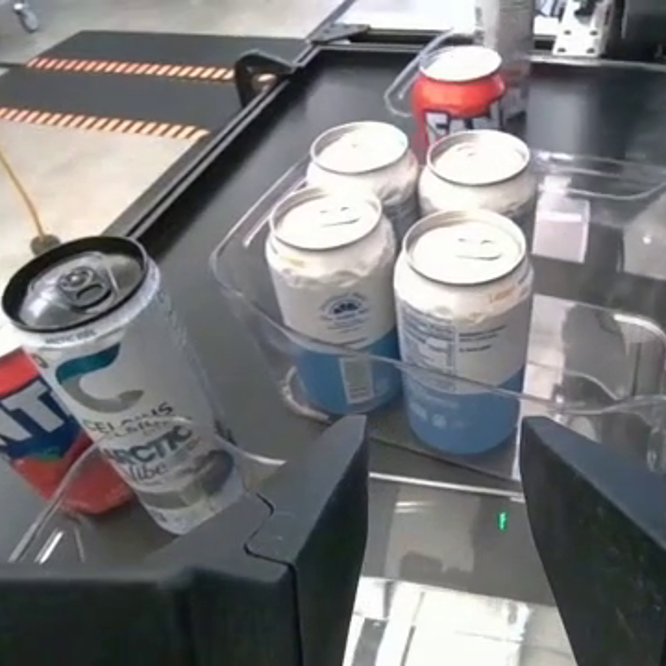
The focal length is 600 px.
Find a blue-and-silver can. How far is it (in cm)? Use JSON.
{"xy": [461, 271], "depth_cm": 26.2}
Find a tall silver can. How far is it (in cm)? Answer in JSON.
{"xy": [87, 304], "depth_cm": 22.0}
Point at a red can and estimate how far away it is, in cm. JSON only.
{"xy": [457, 93], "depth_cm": 39.5}
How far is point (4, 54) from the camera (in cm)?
328.1
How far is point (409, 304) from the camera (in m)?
0.269
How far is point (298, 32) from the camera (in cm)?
313.5
